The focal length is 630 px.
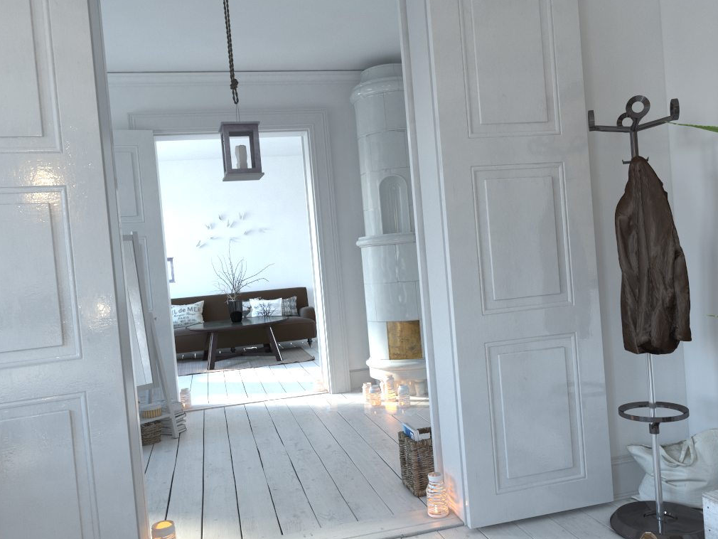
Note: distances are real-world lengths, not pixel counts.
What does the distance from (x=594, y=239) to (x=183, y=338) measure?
649 cm

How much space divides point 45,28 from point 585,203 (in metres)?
2.17

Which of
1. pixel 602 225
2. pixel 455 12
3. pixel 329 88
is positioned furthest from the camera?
pixel 329 88

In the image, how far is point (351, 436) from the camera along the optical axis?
412 cm

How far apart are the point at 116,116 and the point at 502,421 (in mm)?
4107

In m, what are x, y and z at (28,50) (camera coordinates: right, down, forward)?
(-1.12, -0.74, 2.15)

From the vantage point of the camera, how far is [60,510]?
2158mm

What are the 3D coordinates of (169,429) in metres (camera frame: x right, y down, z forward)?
(-1.37, 1.16, 4.55)

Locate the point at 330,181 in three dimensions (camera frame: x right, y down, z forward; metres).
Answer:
(-0.25, -0.77, 5.54)

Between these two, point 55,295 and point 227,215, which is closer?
point 55,295

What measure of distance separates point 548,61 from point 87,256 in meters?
1.98

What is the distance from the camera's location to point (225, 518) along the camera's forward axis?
9.61 ft

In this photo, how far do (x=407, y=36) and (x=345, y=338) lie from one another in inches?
125

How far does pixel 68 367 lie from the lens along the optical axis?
218cm

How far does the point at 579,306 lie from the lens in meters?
2.66

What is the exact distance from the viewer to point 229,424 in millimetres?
4722

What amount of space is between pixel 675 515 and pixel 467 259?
1.30 meters

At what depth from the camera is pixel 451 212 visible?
8.30ft

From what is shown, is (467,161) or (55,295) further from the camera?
(467,161)

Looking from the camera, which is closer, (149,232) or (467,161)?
(467,161)

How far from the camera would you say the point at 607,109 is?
280cm

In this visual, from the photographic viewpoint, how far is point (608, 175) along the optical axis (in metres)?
2.80

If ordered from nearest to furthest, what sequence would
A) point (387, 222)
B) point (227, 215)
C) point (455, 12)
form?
point (455, 12)
point (387, 222)
point (227, 215)
